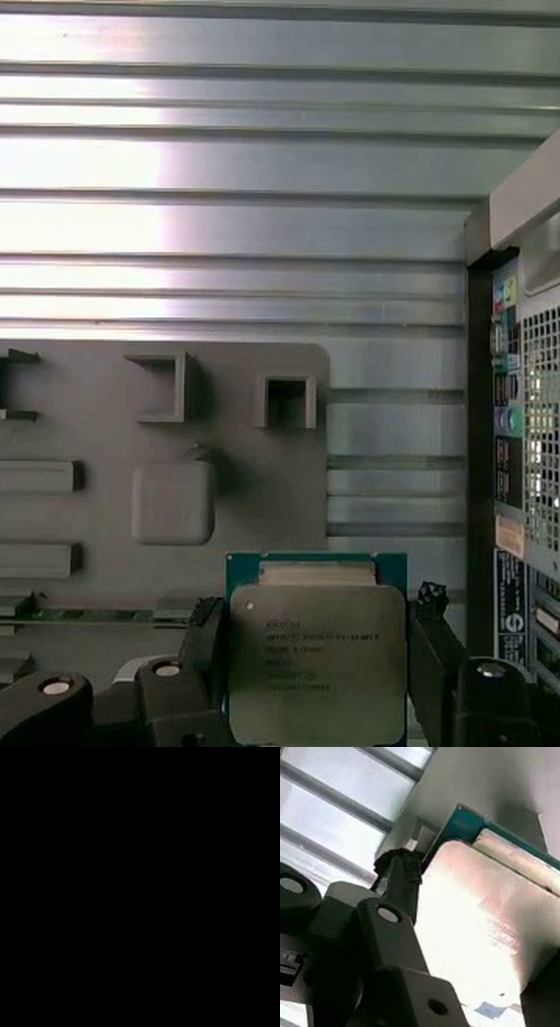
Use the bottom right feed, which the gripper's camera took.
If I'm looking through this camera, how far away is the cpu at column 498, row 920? 0.15 meters, roughly.
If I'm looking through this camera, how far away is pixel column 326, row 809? 0.37 meters, roughly.
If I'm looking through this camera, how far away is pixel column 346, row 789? 0.36 meters, roughly.
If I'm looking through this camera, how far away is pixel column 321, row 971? 0.11 meters, roughly.
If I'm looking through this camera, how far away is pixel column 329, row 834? 0.37 meters, roughly.
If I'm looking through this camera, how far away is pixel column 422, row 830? 0.35 meters, roughly.
